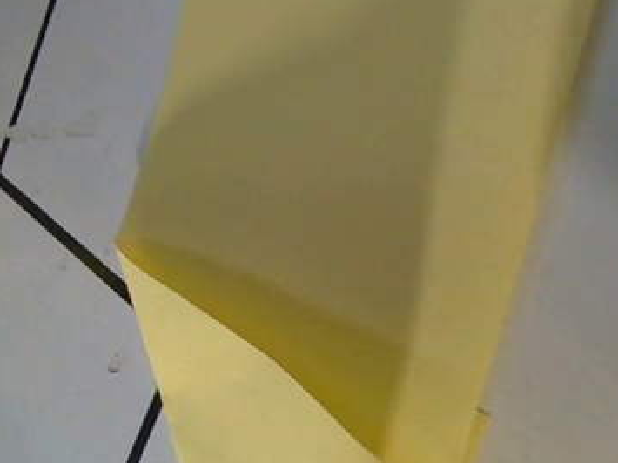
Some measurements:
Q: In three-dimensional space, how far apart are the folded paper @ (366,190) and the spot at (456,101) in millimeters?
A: 23 mm.
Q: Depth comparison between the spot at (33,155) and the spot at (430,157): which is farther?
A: The spot at (33,155).
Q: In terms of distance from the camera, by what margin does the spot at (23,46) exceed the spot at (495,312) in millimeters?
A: 102 mm.
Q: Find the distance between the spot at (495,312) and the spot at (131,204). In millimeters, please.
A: 99 mm.
